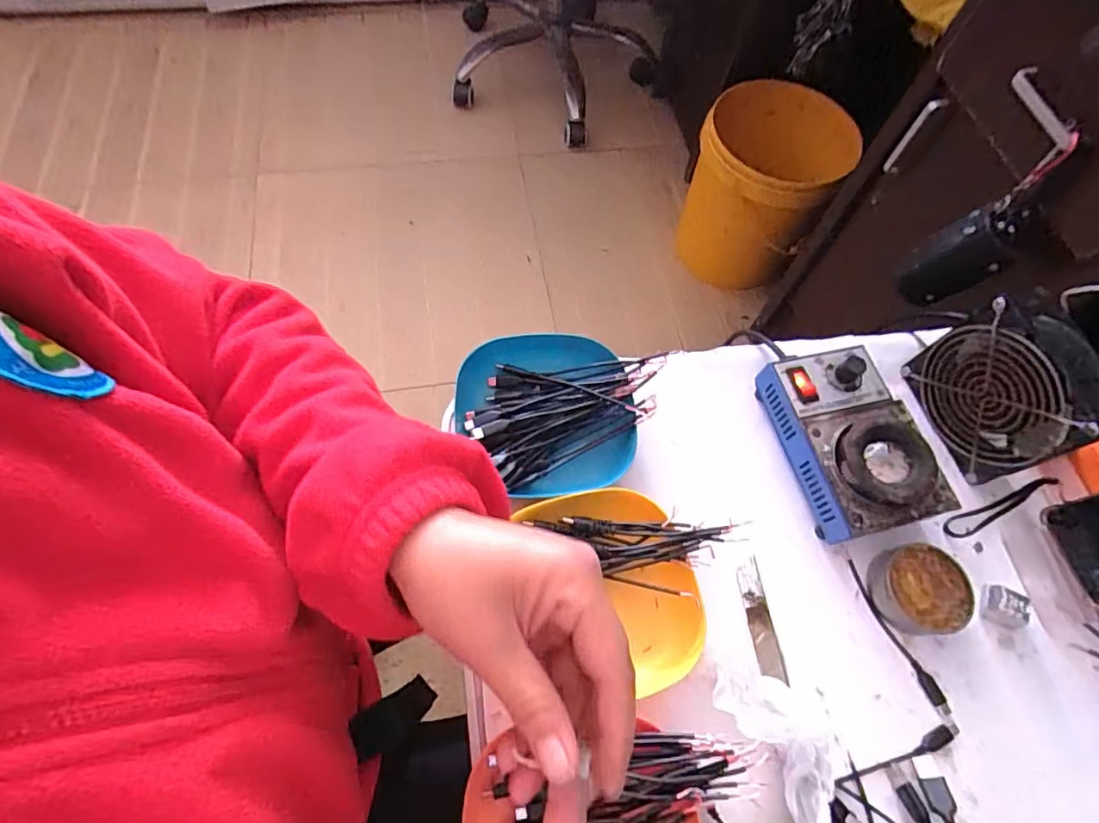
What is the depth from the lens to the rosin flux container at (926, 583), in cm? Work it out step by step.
Edge pixels: (866, 588), (972, 588)
Physical size across the view: about 8.1 cm
Size in the image = 972 - 866 = 106 px
Focal length: about 560 px
Depth = focal length * physical size / size in the image = 560 * 8.1 / 106 = 42.8 cm
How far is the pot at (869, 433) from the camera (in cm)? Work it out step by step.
Edge pixels: (810, 354), (889, 529)
Physical size across the view: about 15.6 cm
Size in the image = sqrt((889 - 810)^2 + (529 - 354)^2) = 192 px
Depth = focal length * physical size / size in the image = 560 * 15.6 / 192 = 45.5 cm
